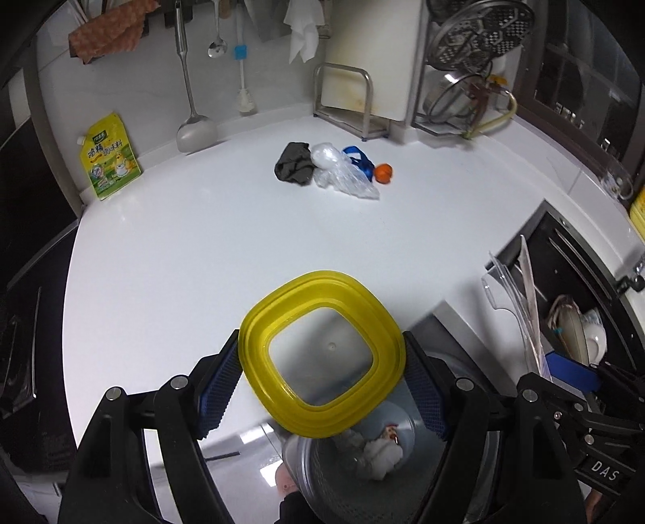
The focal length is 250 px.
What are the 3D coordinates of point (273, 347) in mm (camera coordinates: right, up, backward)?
(-46, -74, -223)

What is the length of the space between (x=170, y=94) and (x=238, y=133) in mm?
212

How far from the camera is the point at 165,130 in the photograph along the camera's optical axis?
1.371 ft

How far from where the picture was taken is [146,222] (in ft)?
1.080

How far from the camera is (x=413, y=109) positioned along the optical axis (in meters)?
0.451

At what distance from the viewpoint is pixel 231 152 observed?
1.514 ft

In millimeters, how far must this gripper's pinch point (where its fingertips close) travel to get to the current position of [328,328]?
108

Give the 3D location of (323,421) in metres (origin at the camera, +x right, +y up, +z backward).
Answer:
(0.001, -0.065, -0.092)

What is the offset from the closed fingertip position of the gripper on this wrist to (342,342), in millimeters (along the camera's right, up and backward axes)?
(20, -34, -97)

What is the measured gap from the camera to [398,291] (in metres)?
0.264

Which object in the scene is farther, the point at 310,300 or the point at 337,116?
the point at 337,116

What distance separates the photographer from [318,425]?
9.1cm

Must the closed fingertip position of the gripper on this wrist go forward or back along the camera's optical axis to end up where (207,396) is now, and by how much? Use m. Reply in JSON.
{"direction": "back", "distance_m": 0.062}

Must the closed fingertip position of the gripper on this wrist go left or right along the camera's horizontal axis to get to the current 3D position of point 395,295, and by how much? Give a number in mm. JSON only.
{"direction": "right", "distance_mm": 79}

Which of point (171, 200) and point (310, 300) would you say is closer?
point (310, 300)

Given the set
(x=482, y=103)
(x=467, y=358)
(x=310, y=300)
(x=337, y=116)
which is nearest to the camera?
(x=310, y=300)

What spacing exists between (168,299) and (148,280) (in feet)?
0.166

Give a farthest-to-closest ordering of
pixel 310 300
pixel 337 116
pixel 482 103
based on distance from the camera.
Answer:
1. pixel 337 116
2. pixel 482 103
3. pixel 310 300

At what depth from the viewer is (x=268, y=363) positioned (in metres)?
0.104

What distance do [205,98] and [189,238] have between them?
0.379 m

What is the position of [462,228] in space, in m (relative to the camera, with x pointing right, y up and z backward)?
(0.214, 0.064, -0.333)

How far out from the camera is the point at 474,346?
0.237 m

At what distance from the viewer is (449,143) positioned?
549mm

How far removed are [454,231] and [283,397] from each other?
0.334 metres

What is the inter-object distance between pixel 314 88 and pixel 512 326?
0.683m

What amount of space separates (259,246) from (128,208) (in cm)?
31.5

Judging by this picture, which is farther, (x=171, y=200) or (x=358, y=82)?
(x=358, y=82)
